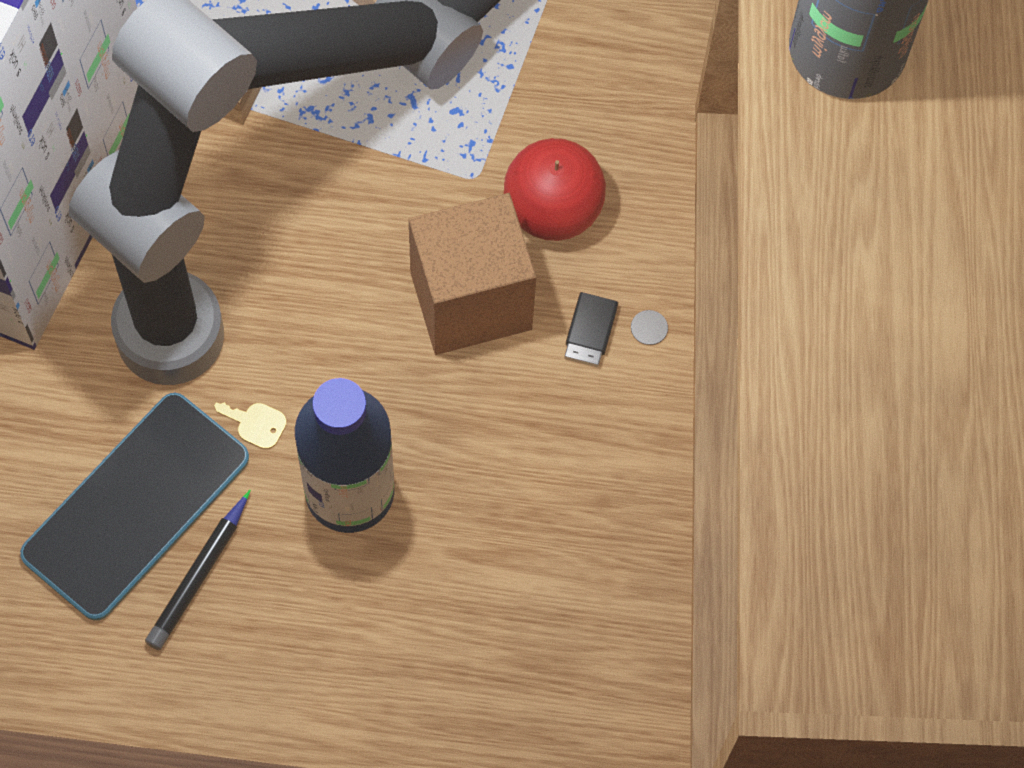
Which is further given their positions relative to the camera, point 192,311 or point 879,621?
point 192,311

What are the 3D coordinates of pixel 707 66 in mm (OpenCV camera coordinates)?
(126, -204, 1605)

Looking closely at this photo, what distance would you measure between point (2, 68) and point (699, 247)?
1.604ft

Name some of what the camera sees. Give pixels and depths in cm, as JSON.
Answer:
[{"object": "marker", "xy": [195, 576], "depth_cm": 154.5}, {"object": "plug", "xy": [590, 329], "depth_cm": 161.2}]

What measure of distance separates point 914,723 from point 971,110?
347 millimetres

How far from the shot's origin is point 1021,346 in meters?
1.324

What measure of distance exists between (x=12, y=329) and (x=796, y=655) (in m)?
0.589

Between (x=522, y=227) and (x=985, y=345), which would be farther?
(x=522, y=227)

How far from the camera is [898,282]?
133.6 cm

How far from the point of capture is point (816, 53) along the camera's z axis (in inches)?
52.76

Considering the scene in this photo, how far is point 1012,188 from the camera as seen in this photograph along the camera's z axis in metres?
1.357

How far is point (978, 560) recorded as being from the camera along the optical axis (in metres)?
1.281

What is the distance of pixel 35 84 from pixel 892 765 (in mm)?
611

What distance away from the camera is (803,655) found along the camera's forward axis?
1.261 metres

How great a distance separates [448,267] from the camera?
1539mm

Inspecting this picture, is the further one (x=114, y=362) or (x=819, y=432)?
(x=114, y=362)

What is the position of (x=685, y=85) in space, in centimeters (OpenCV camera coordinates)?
(11.7, -20.2, 168.7)

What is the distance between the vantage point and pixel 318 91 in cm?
167.8
